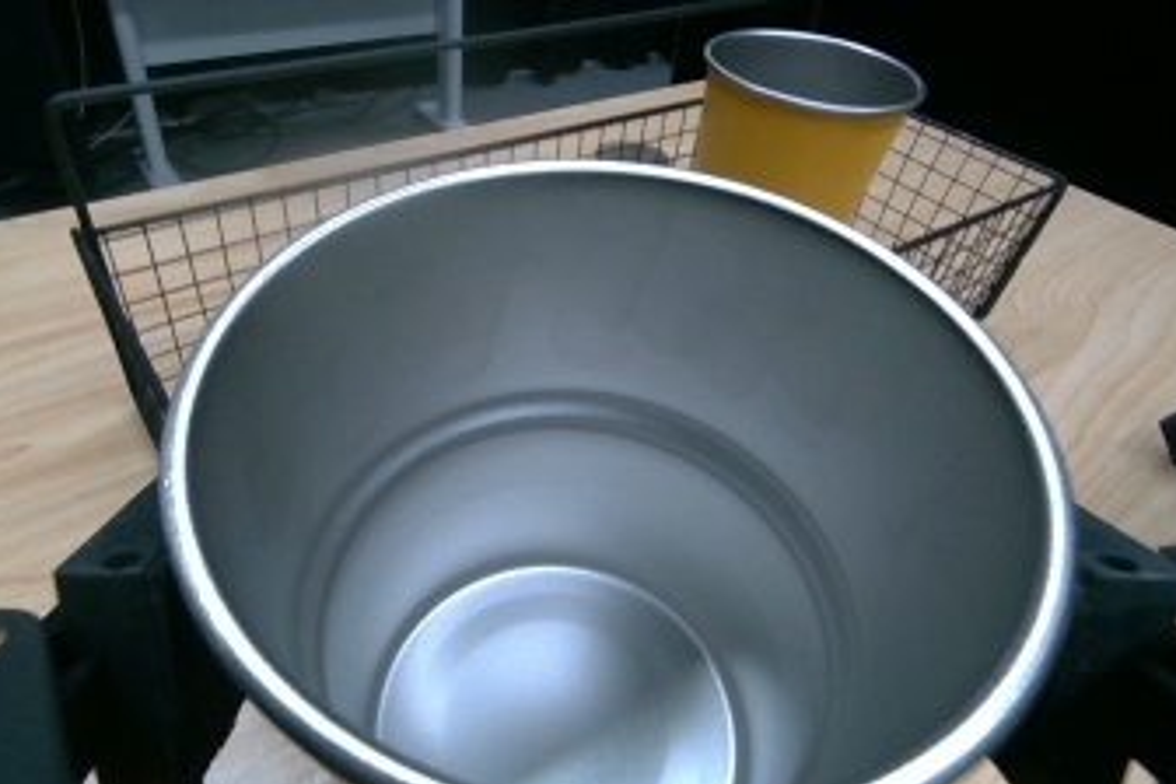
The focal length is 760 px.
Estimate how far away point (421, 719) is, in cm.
11.5
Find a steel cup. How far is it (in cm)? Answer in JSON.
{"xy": [617, 579], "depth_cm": 13.5}
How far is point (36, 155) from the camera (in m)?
1.40
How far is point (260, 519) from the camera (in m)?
0.07
